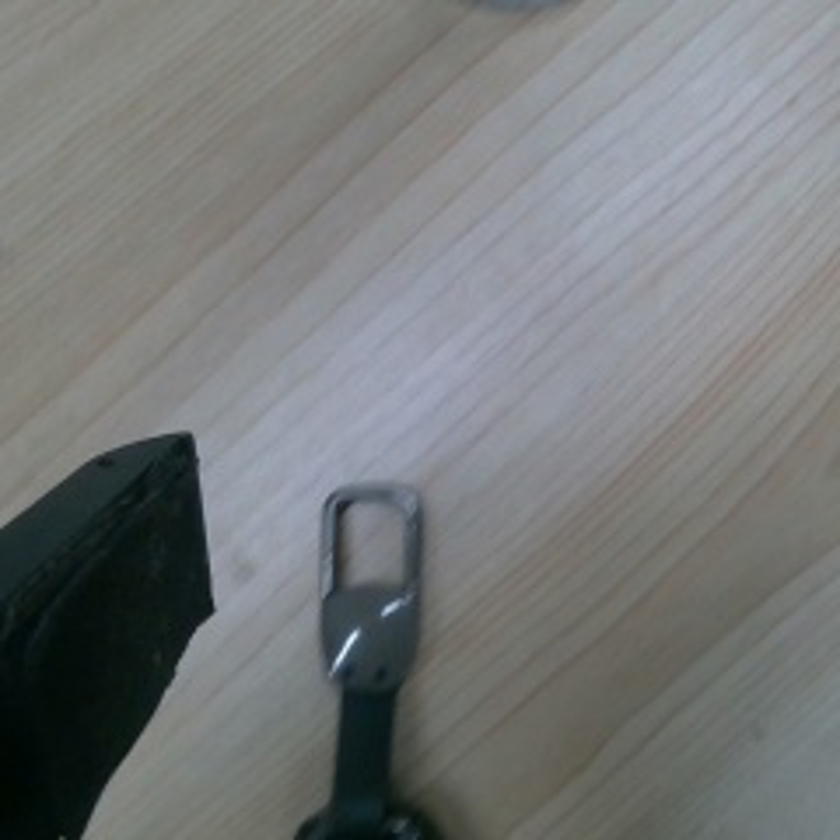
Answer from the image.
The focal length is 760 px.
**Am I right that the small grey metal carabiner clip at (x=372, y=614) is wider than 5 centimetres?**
No

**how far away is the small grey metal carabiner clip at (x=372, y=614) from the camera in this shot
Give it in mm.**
163 millimetres

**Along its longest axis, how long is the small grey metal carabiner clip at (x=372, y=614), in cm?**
4.4 centimetres

